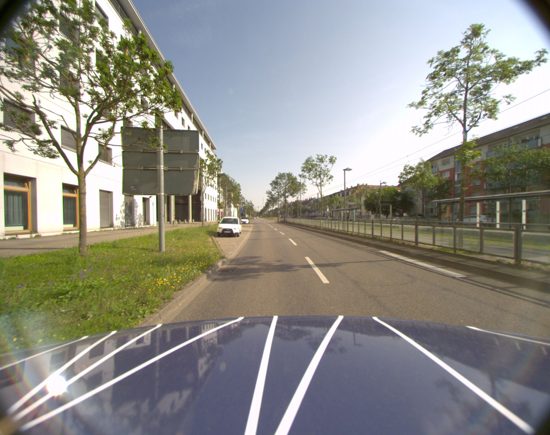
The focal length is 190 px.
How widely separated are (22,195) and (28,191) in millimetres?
405

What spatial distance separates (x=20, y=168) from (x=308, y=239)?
1579cm

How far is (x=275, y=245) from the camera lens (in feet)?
36.5

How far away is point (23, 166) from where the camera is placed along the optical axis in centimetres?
970

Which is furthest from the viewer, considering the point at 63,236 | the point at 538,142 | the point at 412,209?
the point at 412,209

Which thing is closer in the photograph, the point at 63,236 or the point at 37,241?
the point at 37,241

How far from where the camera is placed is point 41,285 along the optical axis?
12.8 ft

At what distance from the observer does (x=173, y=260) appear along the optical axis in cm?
661

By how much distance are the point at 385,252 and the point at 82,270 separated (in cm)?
984

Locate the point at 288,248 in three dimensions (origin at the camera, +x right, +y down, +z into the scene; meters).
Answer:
(0.63, 1.47, 9.94)

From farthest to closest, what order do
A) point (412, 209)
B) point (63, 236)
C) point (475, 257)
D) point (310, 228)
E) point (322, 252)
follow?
point (412, 209)
point (310, 228)
point (63, 236)
point (322, 252)
point (475, 257)

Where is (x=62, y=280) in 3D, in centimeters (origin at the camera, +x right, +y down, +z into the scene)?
(-466, 132, 421)

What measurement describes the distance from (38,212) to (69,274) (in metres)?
10.0

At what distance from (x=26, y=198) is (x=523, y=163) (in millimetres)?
44787

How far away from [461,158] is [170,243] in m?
12.2

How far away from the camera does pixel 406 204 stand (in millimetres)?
56042

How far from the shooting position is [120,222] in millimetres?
16486

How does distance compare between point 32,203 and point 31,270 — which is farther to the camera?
point 32,203

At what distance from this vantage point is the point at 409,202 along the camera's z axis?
5544 cm

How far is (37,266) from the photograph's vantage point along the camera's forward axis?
493cm

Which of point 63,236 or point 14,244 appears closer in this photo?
point 14,244

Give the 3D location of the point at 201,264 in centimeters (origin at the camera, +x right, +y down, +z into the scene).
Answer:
(-228, 136, 591)

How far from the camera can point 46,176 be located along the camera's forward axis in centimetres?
1073
